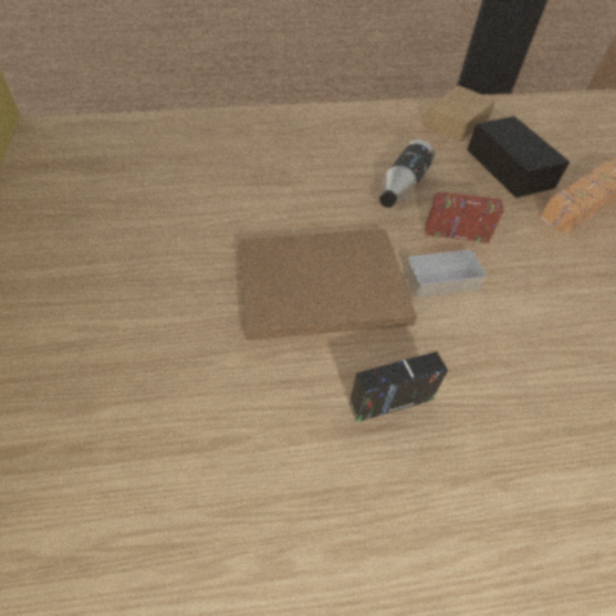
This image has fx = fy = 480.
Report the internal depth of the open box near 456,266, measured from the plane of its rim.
0.029m
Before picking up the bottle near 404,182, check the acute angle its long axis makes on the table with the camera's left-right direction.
62 degrees
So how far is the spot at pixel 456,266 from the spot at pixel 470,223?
0.082m
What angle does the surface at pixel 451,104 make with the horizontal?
0 degrees
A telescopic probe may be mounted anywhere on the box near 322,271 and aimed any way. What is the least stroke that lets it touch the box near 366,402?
0.099m
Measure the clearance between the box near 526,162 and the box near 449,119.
0.032m
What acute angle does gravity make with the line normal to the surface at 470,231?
90 degrees
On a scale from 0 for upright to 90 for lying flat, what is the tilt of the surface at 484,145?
0 degrees
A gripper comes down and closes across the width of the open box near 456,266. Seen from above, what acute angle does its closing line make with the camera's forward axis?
11 degrees
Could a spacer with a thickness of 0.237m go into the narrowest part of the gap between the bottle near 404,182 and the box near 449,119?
no
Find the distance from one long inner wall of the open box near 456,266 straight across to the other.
0.059m
